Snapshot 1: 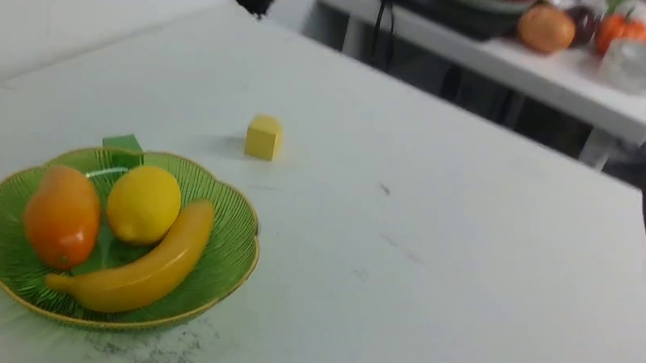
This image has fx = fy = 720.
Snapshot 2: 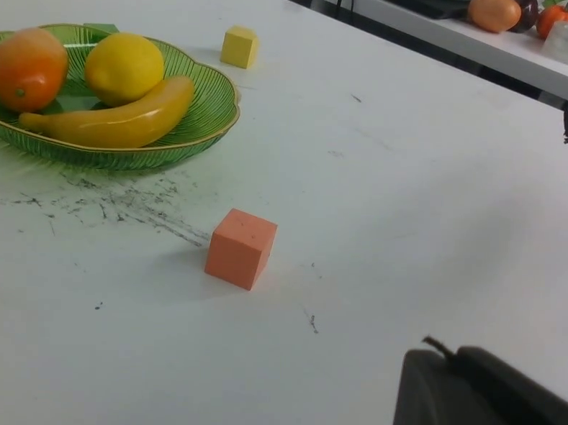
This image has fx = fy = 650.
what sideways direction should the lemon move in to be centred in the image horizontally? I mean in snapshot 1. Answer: Right.
